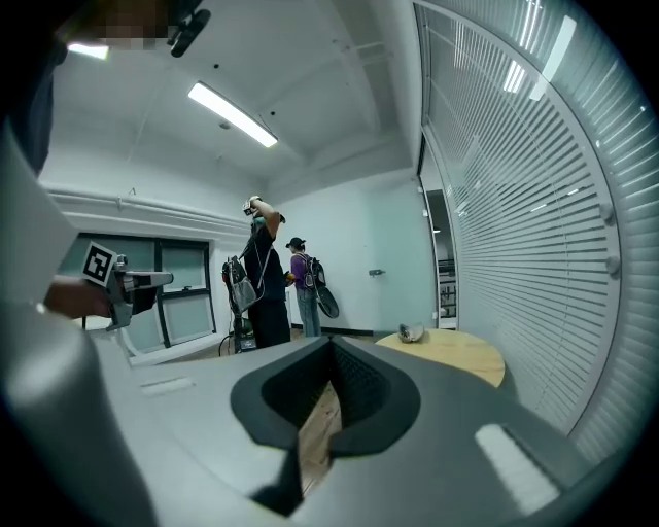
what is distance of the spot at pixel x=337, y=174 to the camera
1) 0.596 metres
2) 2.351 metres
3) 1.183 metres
2)

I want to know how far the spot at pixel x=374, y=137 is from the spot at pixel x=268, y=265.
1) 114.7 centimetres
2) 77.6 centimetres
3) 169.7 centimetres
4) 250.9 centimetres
4)

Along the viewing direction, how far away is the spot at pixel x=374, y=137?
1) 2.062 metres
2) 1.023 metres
1)

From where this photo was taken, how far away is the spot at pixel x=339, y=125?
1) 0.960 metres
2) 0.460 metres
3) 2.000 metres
3)

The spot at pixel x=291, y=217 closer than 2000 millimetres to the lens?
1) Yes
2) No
2)

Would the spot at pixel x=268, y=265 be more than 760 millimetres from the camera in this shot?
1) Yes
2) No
1)

